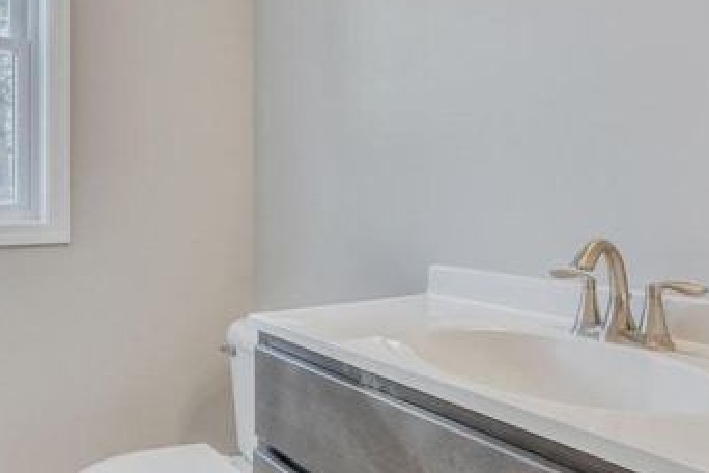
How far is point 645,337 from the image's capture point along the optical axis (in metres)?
0.97

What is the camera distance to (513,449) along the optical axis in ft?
2.31

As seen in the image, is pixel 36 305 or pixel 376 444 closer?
pixel 376 444

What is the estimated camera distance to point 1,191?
168cm

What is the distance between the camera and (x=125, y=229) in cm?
183

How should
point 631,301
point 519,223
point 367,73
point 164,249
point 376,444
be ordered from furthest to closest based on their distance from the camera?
point 164,249 > point 367,73 > point 519,223 > point 631,301 > point 376,444

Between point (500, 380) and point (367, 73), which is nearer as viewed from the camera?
point (500, 380)

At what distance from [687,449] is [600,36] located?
767 millimetres

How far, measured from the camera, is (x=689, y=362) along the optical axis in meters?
0.90

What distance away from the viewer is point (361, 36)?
157 cm

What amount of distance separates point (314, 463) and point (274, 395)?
148 millimetres

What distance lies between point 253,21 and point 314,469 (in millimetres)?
1547

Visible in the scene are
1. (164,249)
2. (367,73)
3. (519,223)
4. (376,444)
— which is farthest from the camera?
(164,249)

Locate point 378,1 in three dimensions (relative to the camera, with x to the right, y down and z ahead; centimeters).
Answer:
(6, -62, 151)

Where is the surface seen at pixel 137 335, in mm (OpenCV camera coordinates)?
(-696, 310, 1878)

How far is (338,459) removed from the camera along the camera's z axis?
3.06 feet

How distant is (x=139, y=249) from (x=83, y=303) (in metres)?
0.23

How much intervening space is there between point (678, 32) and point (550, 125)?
267 millimetres

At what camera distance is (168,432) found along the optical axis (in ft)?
6.45

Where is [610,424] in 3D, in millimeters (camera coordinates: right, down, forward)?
(256, 187, 645)

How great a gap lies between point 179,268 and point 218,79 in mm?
653

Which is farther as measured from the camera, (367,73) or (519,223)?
(367,73)

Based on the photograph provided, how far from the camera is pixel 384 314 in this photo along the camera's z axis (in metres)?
1.21
